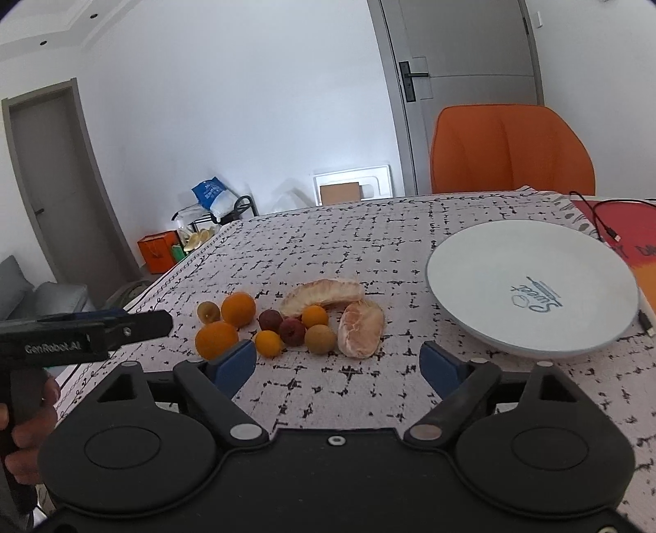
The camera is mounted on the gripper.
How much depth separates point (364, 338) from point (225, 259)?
9.1 inches
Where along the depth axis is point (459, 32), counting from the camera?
44.9 inches
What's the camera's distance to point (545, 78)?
42.5 inches
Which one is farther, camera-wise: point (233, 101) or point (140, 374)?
point (233, 101)
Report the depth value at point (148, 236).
91.4 inches
